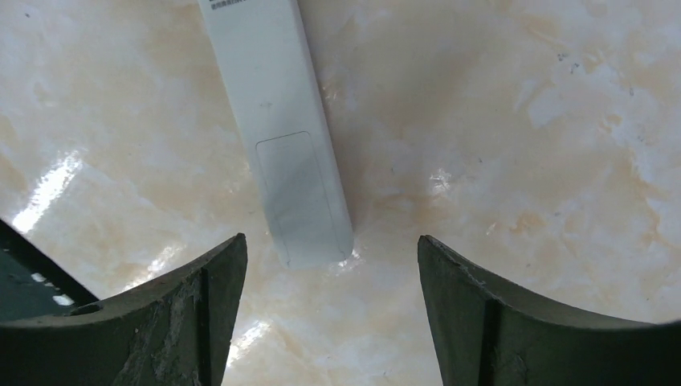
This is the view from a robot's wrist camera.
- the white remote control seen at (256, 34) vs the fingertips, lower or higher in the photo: higher
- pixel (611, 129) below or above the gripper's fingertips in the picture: above
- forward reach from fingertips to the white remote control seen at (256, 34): 5.6 centimeters
